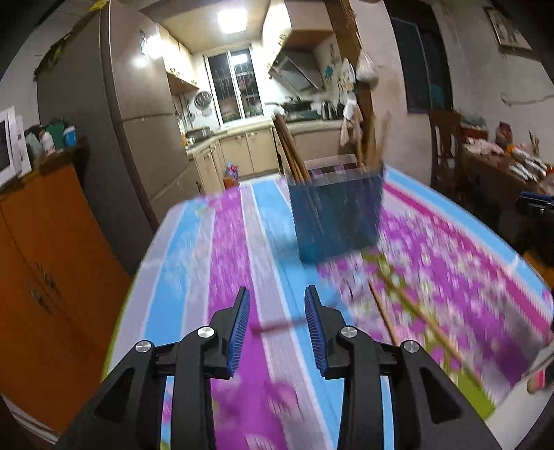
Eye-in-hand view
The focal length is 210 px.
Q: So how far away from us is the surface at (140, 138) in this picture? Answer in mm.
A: ~692 mm
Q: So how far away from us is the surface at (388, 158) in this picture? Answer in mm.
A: ~1463 mm
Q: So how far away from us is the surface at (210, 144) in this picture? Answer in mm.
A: ~2189 mm
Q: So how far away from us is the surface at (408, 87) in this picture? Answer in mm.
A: ~1185 mm
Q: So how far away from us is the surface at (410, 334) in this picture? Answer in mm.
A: ~202 mm
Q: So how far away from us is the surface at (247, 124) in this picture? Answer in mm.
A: ~3058 mm
